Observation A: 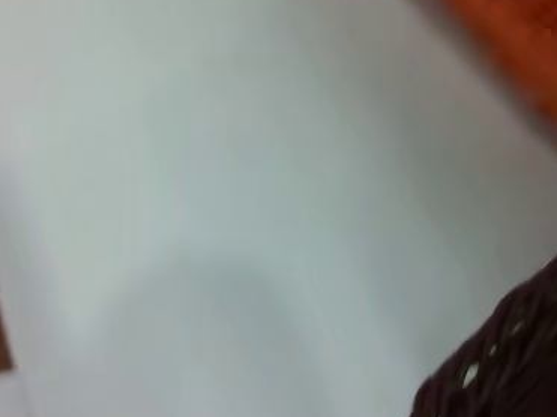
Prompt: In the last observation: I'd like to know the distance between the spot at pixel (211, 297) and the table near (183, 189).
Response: ~5.1 cm

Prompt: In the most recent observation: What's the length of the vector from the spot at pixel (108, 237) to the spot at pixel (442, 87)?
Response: ~16.2 cm

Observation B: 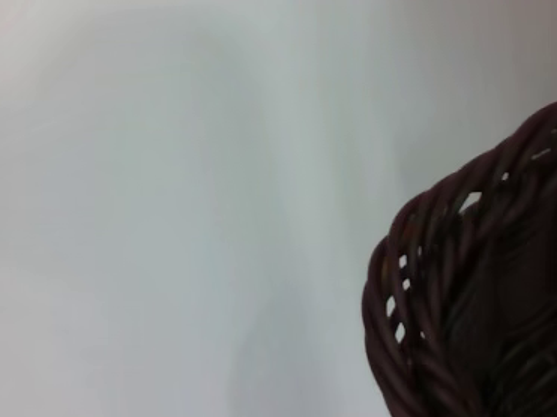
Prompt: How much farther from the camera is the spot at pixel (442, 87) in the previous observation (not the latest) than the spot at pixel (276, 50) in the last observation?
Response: 7.2 cm

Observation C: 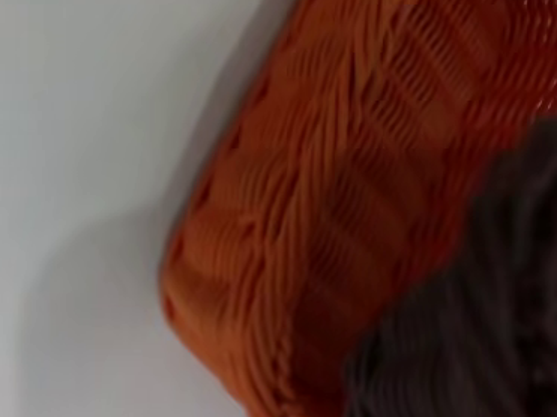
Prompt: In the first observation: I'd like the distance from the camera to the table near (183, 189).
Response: ~39.4 cm

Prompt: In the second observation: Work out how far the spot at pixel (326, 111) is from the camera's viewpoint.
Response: ~33.6 cm

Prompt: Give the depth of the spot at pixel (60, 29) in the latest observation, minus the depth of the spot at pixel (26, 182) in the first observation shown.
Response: -8.9 cm

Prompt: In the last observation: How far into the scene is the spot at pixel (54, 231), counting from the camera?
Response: ~32.9 cm

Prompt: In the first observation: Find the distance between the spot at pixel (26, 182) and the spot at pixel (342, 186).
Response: ~13.7 cm

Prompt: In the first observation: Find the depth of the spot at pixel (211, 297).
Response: ~37.5 cm

